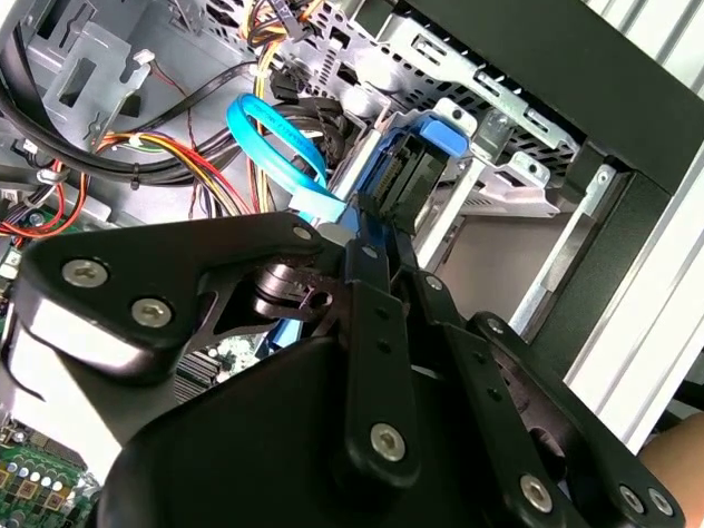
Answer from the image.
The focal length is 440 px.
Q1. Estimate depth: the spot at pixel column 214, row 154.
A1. Close to 9.6 inches.

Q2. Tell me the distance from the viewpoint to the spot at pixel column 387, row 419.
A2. It's 2.7 inches away.

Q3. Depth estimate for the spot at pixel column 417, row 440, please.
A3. Roughly 2.6 inches.

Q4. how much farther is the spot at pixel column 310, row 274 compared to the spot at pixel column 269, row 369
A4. About 1.3 inches.

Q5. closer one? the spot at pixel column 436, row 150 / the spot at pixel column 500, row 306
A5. Closer: the spot at pixel column 436, row 150

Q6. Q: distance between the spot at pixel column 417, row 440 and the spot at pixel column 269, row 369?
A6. That's roughly 1.1 inches.

